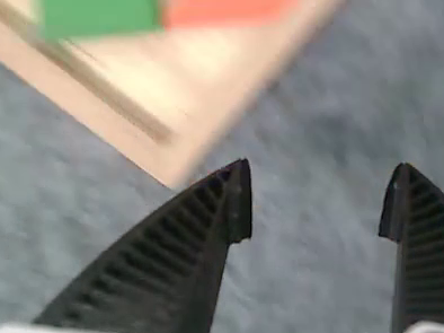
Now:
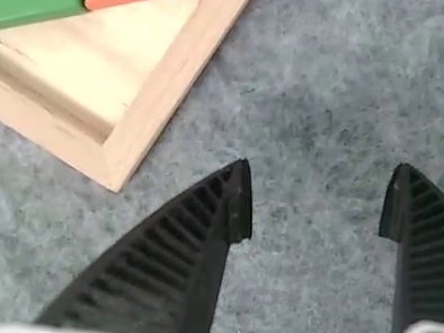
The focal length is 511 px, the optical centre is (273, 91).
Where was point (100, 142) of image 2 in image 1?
[159, 143]
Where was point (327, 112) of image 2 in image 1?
[360, 133]
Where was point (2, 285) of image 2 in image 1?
[60, 260]
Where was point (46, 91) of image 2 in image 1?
[116, 95]
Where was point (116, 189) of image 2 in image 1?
[168, 184]
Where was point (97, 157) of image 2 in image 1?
[154, 155]
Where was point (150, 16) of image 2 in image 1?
[212, 36]
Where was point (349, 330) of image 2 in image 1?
[361, 323]
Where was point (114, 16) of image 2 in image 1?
[181, 34]
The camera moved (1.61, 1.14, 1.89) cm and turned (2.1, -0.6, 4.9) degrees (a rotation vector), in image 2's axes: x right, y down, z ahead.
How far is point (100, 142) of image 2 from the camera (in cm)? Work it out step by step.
Match in image 1: (159, 143)
Lens distortion: small
Corrected for the turn = (159, 143) rotated by (-2.1, 0.6, -4.9) degrees = (170, 171)
Disparity in x = 170 - 100 = 70 px
Pixels from centre = 170 - 273 = -103 px
Depth = (focal length * move right - pixels from centre * move ahead) / disparity = (511 * 1.61 - (-103) * 1.89) / 70 = (822.71 - (-194.67)) / 70 = 1017.38 / 70 = 14.5 cm
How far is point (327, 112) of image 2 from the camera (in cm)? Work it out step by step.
Match in image 1: (360, 133)
Lens distortion: small
Corrected for the turn = (360, 133) rotated by (-2.1, 0.6, -4.9) degrees = (370, 144)
Disparity in x = 370 - 327 = 43 px
Pixels from centre = 370 - 273 = 97 px
Depth = (focal length * move right - pixels from centre * move ahead) / disparity = (511 * 1.61 - 97 * 1.89) / 43 = (822.71 - 183.33) / 43 = 639.38 / 43 = 14.9 cm
